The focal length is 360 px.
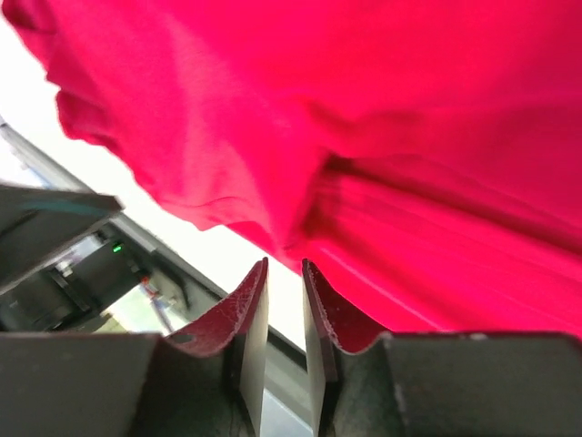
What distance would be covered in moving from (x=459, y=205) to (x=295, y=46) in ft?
0.259

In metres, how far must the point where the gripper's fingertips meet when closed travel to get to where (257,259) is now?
0.100

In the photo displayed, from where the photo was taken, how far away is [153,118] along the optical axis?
0.668 feet

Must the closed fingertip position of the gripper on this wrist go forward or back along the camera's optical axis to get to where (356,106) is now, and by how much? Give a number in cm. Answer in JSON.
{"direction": "back", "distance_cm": 2.9}

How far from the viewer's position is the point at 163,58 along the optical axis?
0.169m

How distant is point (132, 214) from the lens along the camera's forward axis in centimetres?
37.4

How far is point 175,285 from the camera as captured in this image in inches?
15.24

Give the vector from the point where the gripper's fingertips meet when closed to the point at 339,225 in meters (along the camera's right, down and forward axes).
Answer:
(0.025, -0.018, 0.015)

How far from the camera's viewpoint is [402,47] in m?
0.103

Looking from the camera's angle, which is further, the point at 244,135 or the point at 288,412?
the point at 288,412

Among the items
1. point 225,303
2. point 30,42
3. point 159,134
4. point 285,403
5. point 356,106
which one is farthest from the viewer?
point 285,403

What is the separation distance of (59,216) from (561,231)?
227 millimetres

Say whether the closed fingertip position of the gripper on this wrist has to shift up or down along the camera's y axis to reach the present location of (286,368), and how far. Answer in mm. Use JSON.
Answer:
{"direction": "down", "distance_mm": 117}

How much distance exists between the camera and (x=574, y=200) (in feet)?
0.322

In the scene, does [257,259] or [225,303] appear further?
[257,259]

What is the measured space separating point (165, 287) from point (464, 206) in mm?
363

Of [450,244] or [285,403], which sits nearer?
[450,244]

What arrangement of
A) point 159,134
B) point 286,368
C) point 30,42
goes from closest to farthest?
point 159,134 → point 30,42 → point 286,368

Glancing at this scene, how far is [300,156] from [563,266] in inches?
3.74

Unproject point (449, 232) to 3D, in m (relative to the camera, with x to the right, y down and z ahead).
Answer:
(0.058, 0.005, 0.128)

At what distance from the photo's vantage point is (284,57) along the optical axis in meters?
0.127

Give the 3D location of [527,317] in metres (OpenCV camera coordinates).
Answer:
(0.086, 0.035, 0.127)

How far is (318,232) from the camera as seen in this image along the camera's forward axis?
6.88 inches

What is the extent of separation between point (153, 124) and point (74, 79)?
0.077m

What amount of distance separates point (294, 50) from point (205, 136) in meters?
0.068

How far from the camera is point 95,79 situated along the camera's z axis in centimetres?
22.1

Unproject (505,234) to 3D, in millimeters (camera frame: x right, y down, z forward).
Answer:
(71, 5, 115)
